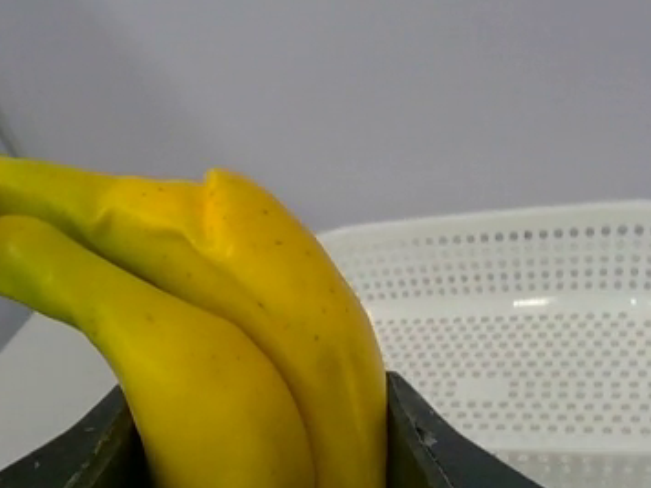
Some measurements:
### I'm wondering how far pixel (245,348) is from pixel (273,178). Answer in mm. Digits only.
683

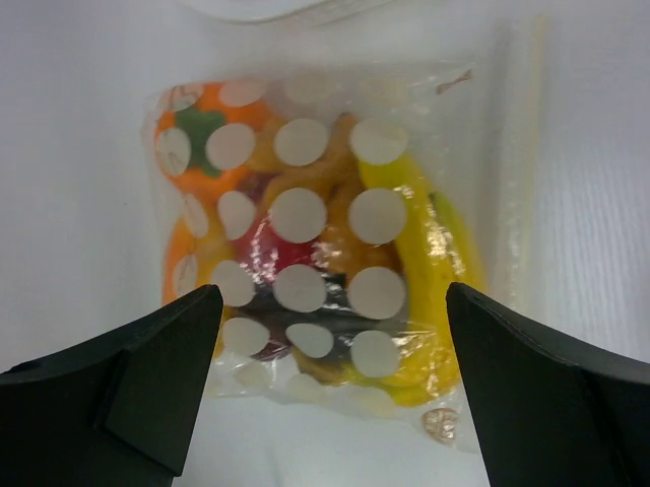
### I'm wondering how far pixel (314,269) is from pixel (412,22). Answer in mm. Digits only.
174

